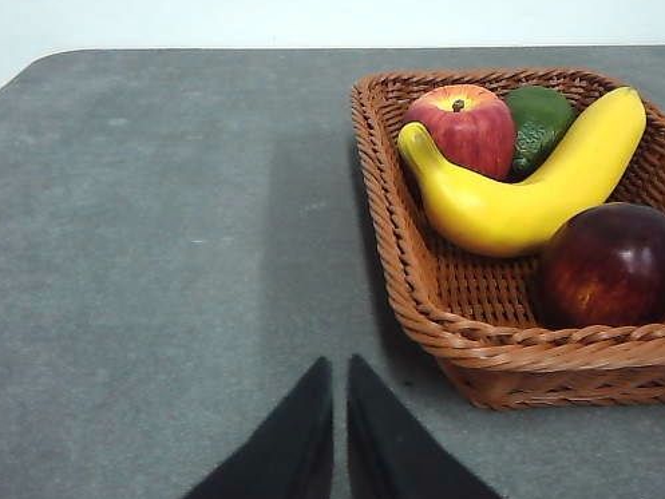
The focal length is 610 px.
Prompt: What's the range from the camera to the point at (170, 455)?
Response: 9.7 inches

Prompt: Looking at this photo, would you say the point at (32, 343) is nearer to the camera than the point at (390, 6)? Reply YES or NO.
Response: YES

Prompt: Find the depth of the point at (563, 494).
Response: 9.1 inches

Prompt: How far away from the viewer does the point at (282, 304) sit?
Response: 12.6 inches

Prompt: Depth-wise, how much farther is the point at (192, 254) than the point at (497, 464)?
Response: 4.5 inches

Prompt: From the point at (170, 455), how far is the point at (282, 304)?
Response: 3.9 inches

